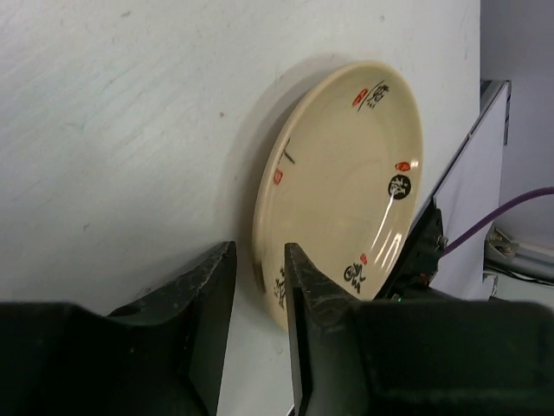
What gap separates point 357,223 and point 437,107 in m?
0.134

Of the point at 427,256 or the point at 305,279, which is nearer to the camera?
the point at 305,279

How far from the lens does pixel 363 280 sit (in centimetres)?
22.8

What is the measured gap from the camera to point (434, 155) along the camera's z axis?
294 mm

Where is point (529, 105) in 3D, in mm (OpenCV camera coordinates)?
(294, -120, 382)

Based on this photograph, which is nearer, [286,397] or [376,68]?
[376,68]

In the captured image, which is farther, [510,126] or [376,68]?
[510,126]

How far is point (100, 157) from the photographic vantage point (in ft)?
0.344

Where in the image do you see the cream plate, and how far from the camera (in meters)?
(346,182), 0.199 meters

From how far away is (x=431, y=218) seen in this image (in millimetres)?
309

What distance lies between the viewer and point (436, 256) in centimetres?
33.7

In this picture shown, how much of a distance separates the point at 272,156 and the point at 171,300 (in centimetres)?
7.7

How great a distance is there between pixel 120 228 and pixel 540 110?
18.03 inches

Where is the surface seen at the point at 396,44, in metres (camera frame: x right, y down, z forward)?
(0.078, -0.102, 0.207)

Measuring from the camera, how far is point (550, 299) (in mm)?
532

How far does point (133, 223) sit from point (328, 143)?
10.6 cm

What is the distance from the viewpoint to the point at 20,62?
8.6 centimetres

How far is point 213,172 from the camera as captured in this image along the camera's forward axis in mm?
136
